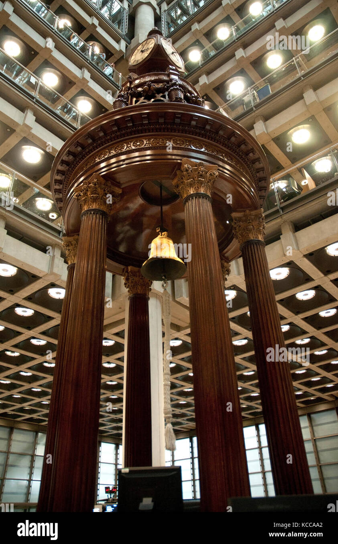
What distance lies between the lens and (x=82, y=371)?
16.8 ft

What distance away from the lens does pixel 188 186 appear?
6.13 meters

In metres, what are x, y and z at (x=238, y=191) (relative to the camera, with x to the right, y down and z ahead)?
(1.29, -1.48, 6.90)

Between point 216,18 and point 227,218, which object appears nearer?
point 227,218

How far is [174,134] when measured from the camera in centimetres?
645

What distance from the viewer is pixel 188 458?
34.7 meters

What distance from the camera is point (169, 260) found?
6929 mm

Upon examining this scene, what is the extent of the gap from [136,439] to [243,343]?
524 inches

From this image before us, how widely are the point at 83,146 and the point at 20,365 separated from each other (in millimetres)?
17908

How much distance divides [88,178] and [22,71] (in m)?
10.5

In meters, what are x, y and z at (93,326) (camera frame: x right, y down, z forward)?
(-1.10, 0.79, 5.46)

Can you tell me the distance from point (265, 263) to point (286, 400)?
2.51m

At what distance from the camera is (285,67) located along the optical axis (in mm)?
15449

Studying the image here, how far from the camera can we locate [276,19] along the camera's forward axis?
1812cm

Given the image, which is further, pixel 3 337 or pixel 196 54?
pixel 196 54

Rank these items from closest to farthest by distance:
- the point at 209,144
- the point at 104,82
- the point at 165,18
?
the point at 209,144 → the point at 104,82 → the point at 165,18

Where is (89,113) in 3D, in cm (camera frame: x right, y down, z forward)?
(-439, -873, 2053)

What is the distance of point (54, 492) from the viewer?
177 inches

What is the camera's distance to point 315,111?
1394cm

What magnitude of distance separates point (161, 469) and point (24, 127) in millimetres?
13738

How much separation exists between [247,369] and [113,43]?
21629 millimetres

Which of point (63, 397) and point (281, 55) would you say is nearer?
point (63, 397)
